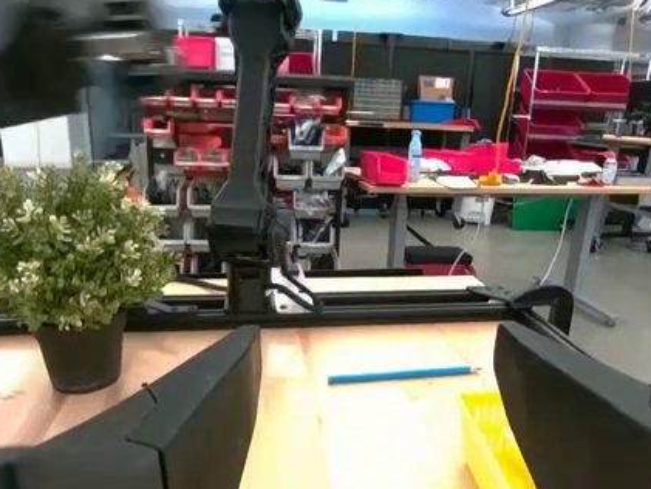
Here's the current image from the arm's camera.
Which is closer: the spot at pixel (118, 27), the spot at pixel (293, 141)?
A: the spot at pixel (118, 27)
B: the spot at pixel (293, 141)

A

Distance of the spot at pixel (102, 270) from the lens?
A: 5.3 feet
B: 2.7 feet
C: 1.4 feet
D: 10.4 feet

C

Please tell me the depth of the spot at pixel (523, 98) as seen from the camera.
A: 8.4 feet
B: 4.2 feet
C: 16.9 feet
D: 2.1 feet

C

Need the farther of the spot at pixel (541, 270) and the spot at pixel (546, 191) from the camera.
A: the spot at pixel (546, 191)
B: the spot at pixel (541, 270)

B

How far apart are the spot at pixel (563, 167) and the spot at pixel (293, 141) in real space, point to point?
A: 5.3 feet
B: 3.6 feet
C: 1.7 feet
D: 2.5 feet

A

Depth estimate for the spot at pixel (563, 167), please.
A: 5.0 feet
B: 9.3 feet

B

